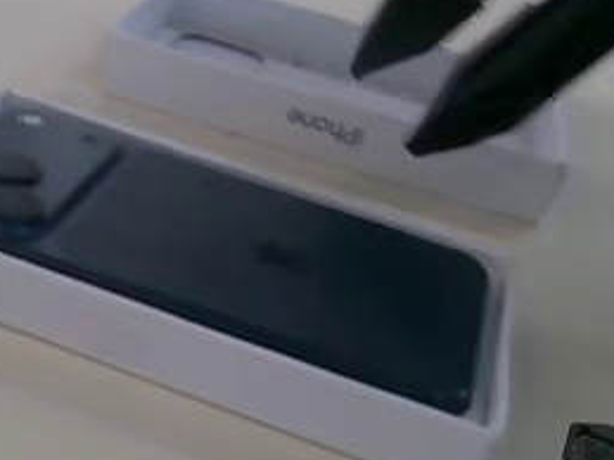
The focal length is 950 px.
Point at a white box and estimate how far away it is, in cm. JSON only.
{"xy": [254, 41], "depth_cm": 43.0}
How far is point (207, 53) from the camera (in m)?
0.42
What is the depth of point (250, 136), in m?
0.37
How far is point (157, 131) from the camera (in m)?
0.36
